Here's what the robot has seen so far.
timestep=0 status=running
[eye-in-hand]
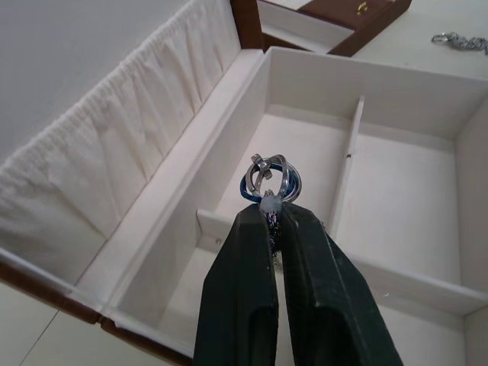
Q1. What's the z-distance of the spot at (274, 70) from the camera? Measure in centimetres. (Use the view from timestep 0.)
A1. 24.2

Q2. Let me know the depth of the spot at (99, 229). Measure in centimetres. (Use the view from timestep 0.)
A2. 13.5

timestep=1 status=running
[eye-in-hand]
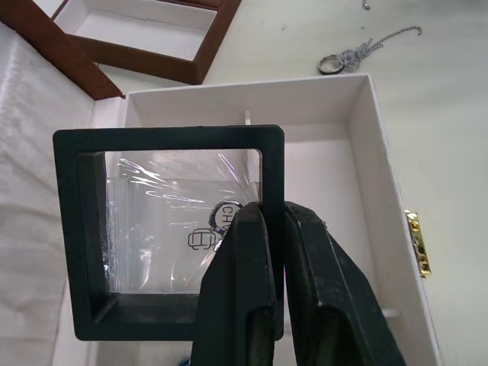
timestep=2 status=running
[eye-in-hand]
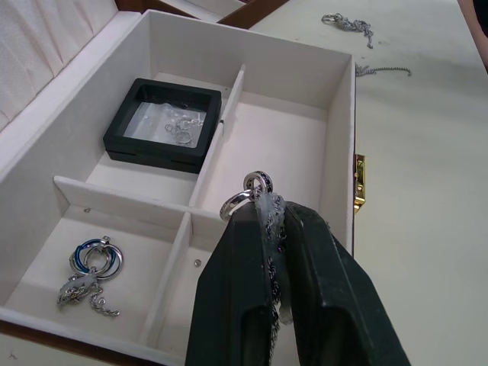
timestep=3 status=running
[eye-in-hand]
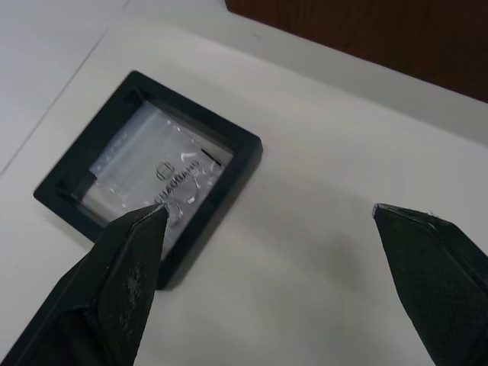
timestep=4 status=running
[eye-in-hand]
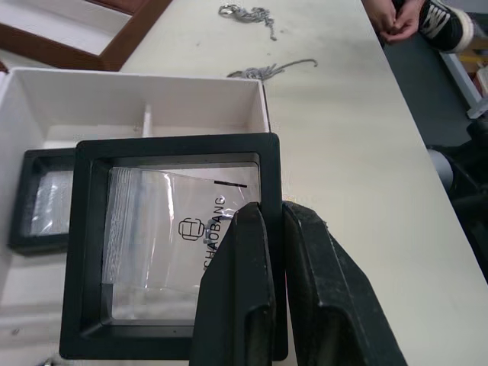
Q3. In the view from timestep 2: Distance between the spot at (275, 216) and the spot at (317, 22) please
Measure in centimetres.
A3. 35.1

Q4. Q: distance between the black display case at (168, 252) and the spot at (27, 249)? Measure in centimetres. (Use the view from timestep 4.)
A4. 12.1

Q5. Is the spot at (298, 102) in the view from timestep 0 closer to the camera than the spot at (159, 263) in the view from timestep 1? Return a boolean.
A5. False

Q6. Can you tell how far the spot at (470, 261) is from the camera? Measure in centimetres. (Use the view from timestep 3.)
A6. 6.2

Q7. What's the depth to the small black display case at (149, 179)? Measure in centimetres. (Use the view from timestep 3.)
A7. 13.4

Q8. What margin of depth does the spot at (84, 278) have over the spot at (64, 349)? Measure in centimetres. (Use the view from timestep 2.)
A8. 4.9

